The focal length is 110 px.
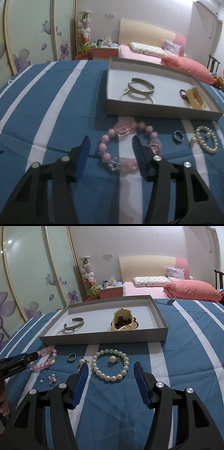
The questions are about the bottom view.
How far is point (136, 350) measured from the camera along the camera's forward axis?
0.21m

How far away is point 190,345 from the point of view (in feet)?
0.60

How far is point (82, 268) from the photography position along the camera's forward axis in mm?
1730

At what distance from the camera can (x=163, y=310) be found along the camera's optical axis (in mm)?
310

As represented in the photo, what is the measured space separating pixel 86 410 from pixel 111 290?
1981 mm

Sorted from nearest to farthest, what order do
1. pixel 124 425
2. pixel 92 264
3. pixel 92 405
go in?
1. pixel 124 425
2. pixel 92 405
3. pixel 92 264

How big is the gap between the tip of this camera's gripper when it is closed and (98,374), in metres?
0.05

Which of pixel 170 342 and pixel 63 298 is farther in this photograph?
pixel 63 298

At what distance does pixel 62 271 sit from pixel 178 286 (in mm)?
1713

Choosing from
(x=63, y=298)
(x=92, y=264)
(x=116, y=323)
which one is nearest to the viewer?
(x=116, y=323)

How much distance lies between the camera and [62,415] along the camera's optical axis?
0.05 m

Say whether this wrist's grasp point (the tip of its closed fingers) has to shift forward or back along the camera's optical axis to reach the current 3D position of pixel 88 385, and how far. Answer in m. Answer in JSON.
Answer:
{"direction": "forward", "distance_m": 0.033}

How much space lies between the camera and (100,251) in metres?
1.62

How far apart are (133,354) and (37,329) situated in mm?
410

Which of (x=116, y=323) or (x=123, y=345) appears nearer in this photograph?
(x=123, y=345)

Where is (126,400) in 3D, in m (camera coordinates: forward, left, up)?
(0.134, -0.022, -0.090)

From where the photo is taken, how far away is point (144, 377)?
3.38 inches

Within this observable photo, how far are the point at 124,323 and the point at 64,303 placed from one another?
1589 mm

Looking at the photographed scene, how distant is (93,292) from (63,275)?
0.73 meters

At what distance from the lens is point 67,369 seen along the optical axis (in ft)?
0.64

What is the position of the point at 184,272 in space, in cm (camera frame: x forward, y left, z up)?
(150.3, -149.7, 134.6)

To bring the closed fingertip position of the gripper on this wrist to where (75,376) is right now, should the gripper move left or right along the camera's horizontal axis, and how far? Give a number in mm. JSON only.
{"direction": "left", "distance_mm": 34}

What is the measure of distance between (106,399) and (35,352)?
188 millimetres

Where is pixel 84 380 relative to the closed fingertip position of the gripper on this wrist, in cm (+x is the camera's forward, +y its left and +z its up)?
(-3.0, 2.8, -0.6)

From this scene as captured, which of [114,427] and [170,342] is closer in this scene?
[114,427]

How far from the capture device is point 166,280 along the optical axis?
1.46 m

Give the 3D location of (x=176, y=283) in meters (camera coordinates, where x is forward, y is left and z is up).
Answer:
(0.927, -0.728, 0.612)
